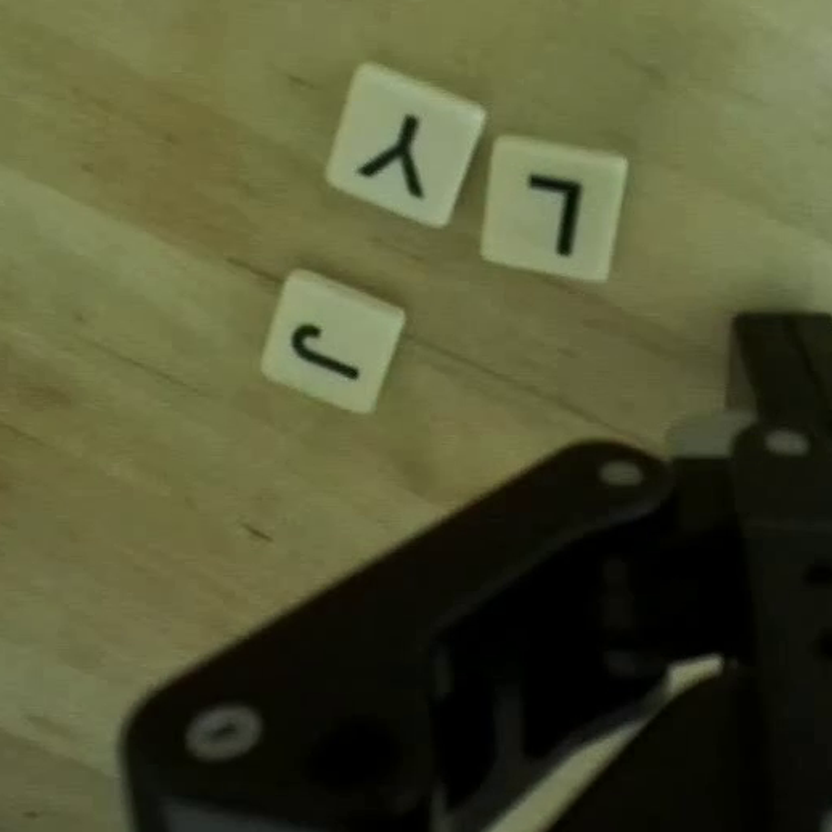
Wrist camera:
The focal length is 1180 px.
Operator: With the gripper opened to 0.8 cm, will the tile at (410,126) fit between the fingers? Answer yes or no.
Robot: no
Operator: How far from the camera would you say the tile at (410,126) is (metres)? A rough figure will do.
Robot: 0.16 m
